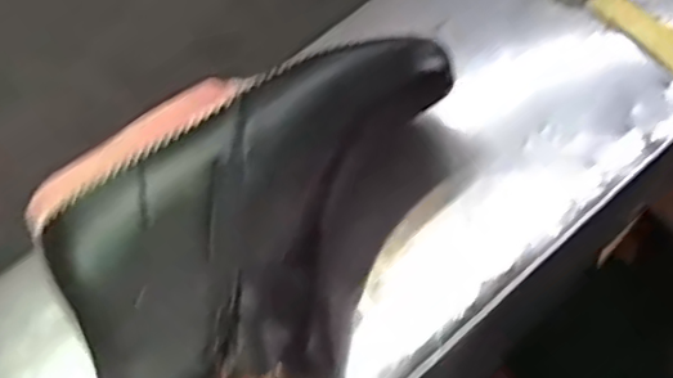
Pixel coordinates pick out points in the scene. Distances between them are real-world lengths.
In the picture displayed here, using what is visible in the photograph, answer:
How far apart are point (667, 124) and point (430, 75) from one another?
0.486 feet

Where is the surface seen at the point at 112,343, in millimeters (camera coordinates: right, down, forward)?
(-112, 79, 394)

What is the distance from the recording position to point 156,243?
387 millimetres

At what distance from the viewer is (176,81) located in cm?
56.5

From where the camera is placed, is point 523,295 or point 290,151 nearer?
point 290,151

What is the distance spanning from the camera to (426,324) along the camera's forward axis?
16.61 inches

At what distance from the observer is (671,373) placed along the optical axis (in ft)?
3.130

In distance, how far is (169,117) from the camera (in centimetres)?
40.3

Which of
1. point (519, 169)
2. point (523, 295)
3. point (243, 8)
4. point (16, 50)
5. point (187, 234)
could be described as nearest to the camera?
point (187, 234)

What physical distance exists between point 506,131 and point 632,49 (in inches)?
4.03

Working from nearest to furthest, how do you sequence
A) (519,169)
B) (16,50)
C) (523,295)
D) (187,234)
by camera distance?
(187,234), (519,169), (16,50), (523,295)

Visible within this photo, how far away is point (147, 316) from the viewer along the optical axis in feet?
1.273

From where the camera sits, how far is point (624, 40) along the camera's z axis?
0.481 m

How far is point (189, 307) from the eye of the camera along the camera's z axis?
0.382 m

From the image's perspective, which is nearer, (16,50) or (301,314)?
(301,314)

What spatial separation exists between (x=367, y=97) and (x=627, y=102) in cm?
16.8

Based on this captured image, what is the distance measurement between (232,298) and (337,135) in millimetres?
102

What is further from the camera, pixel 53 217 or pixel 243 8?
pixel 243 8

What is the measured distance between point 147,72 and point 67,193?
0.640 ft

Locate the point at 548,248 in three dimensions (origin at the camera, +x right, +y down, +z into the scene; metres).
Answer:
(0.121, 0.034, 0.417)

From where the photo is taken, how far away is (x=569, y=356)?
101.2cm

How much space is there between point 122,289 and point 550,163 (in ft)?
0.818

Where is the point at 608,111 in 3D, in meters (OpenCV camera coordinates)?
(0.168, -0.048, 0.452)
